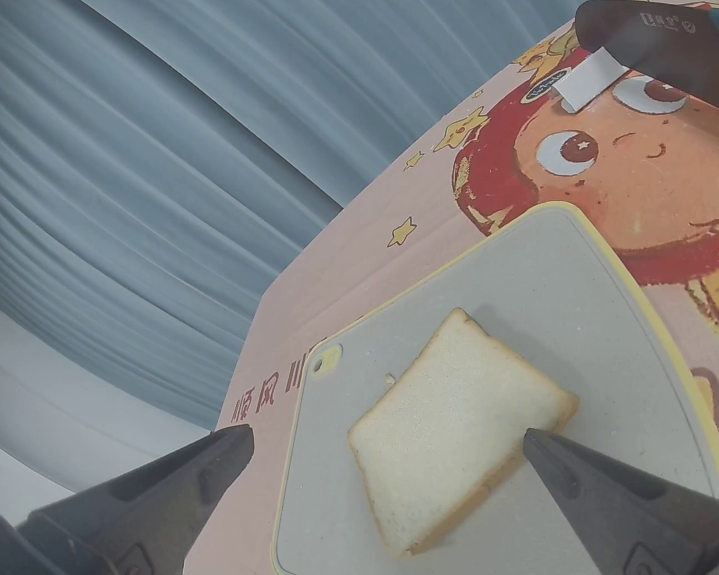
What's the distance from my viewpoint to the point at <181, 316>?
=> 1557mm
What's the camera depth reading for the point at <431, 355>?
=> 146mm
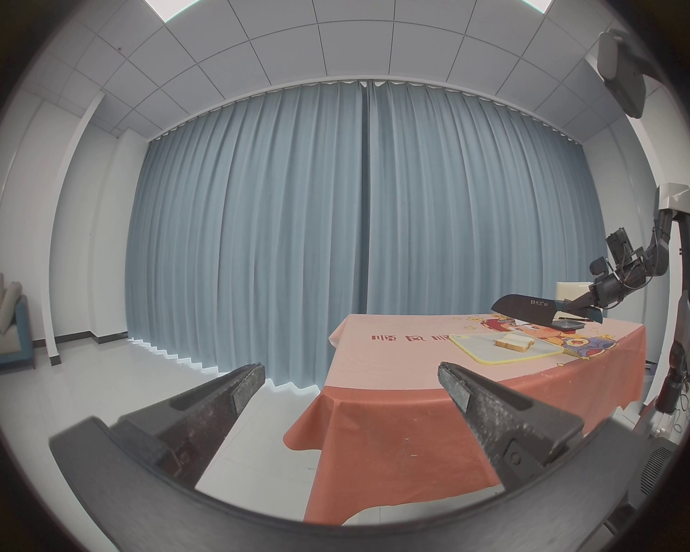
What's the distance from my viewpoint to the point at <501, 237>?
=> 1220mm
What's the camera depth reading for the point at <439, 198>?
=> 1268mm
